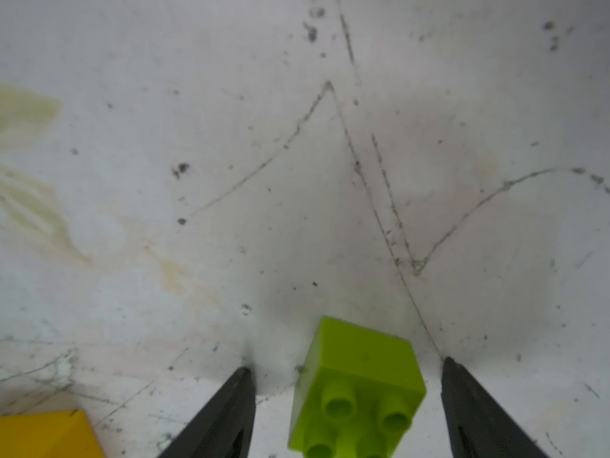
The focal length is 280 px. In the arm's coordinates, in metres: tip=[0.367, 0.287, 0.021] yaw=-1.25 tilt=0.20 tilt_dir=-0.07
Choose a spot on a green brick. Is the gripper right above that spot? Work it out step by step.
Green brick: pixel (356, 393)
Going straight down, the gripper lands at: (347, 385)
Gap right in the picture ≈ 0.001 m
Gap up in the picture ≈ 0.013 m (as if seen from straight overhead; perspective puts the point's pixel below the landing spot)
Picture right, in the arm's axes = (cos(yaw), sin(yaw)) = (cos(-1.25), sin(-1.25)) = (0.315, -0.949)
Picture up, in the arm's axes = (-sin(yaw), cos(yaw)) = (0.949, 0.315)
Move = gap right · picture right + gap up · picture up = 0.001 · (0.315, -0.949) + 0.013 · (0.949, 0.315) = (0.013, 0.003) m
New position = tip + move = (0.367, 0.287) + (0.013, 0.003) = (0.380, 0.290) m
Distance to move = √(0.013² + 0.003²) = 0.013 m
Lined up (within 0.02 m)? 0.013 < 0.02, so yes
